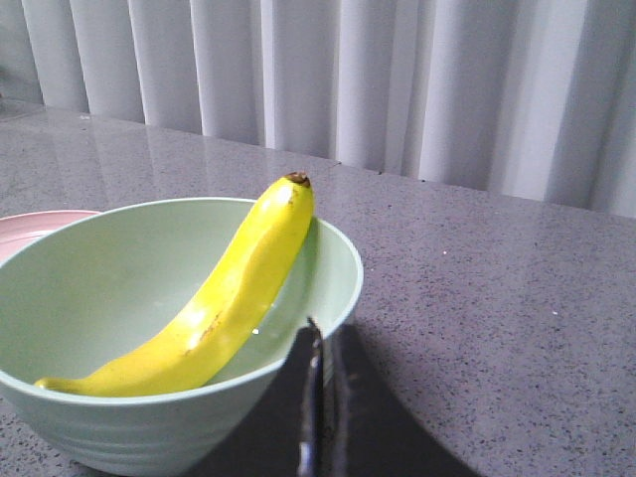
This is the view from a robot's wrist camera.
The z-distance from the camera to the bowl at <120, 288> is 323 mm.
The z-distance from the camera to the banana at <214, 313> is 277 mm.
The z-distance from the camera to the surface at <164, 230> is 337 mm.
